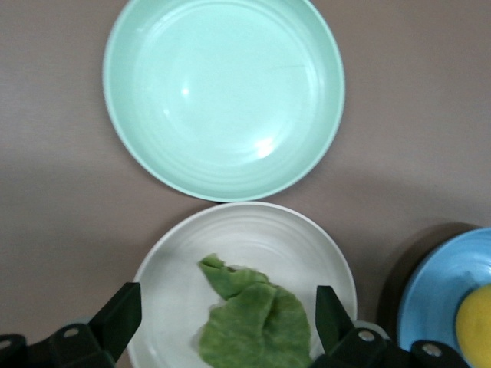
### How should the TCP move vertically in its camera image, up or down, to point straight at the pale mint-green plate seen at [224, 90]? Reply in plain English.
The answer is up.

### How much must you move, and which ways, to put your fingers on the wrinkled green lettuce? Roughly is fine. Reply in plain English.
The wrinkled green lettuce is 20 millimetres to the right, 66 millimetres down and 82 millimetres forward.

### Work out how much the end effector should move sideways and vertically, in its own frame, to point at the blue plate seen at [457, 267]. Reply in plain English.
The alignment correction needed for the blue plate seen at [457, 267] in the gripper's frame is 220 millimetres to the right and 30 millimetres down.

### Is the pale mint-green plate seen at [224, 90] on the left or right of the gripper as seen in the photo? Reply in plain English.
Left, no doubt.

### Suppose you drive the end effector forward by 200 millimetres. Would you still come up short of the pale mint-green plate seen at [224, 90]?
no

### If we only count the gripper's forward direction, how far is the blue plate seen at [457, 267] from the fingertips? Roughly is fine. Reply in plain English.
Roughly 128 millimetres ahead of the tips.

